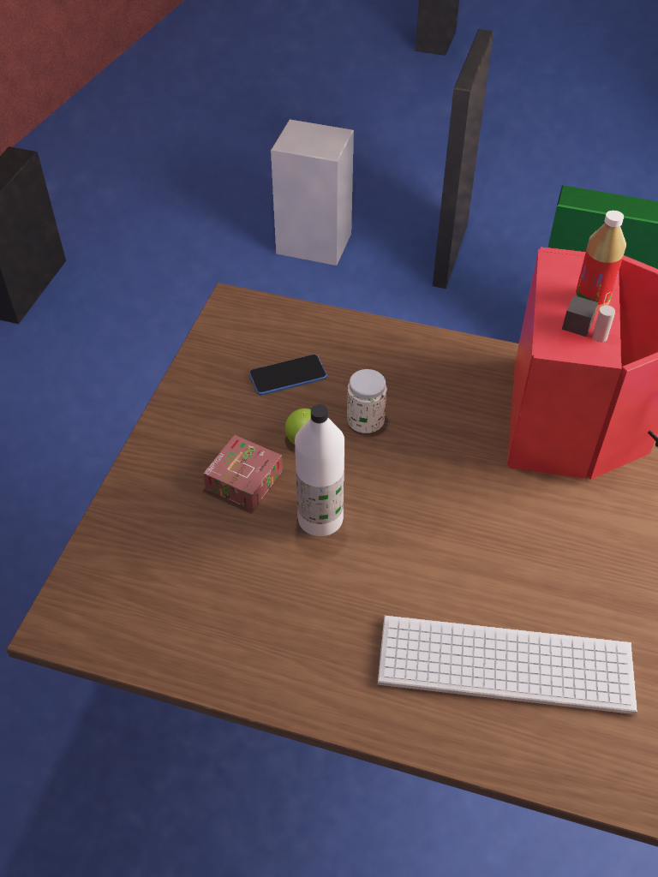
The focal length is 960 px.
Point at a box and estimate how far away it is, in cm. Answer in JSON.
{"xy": [243, 472], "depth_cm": 187.9}
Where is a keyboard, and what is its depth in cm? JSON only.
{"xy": [507, 665], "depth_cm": 164.8}
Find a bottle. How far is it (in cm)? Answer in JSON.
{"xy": [320, 474], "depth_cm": 169.6}
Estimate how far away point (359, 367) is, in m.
2.138
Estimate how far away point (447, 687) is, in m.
1.625
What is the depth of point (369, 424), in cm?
198.5
